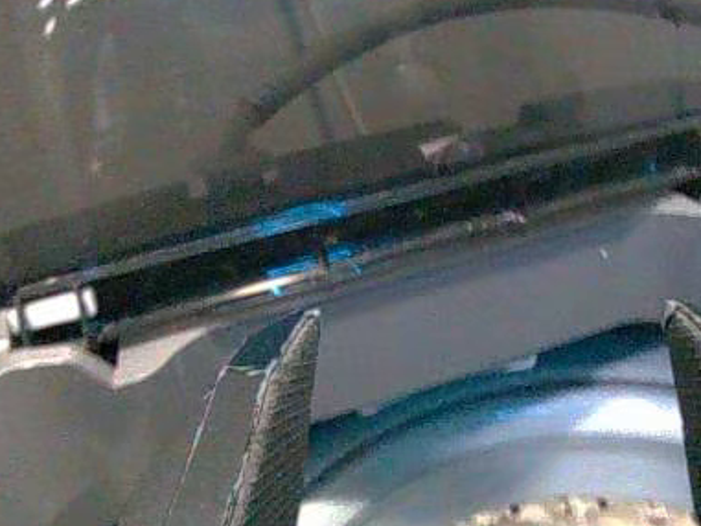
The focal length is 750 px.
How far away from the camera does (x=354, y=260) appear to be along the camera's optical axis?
0.337 m

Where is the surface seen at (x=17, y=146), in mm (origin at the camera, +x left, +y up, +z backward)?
(132, 47, -298)

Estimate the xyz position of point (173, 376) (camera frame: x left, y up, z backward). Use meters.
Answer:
(0.074, -0.047, -0.317)

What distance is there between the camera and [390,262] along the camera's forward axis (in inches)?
13.18

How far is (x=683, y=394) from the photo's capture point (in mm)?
102

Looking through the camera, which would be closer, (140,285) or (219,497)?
(219,497)

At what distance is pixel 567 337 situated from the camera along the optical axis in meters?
0.375

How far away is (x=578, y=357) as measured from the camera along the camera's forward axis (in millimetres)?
416

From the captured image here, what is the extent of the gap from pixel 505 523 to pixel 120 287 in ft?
0.970

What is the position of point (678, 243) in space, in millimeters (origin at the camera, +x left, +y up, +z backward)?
(-160, 10, -353)

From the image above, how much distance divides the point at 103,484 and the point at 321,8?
0.721 feet

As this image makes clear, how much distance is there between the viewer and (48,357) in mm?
296

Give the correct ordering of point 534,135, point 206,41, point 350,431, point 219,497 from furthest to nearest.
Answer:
point 350,431 → point 534,135 → point 206,41 → point 219,497

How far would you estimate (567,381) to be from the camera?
1.397 feet

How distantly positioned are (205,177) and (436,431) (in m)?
0.206

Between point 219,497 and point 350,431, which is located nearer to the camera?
point 219,497

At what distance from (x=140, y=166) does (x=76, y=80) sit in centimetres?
4.3

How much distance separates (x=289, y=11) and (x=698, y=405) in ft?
0.842

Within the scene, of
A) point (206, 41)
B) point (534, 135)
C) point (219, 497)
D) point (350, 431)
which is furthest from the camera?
point (350, 431)

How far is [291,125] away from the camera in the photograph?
0.329 metres

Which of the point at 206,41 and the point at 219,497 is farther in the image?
the point at 206,41

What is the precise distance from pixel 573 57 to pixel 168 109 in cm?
18.9

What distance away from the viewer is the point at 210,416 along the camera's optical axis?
3.29 inches
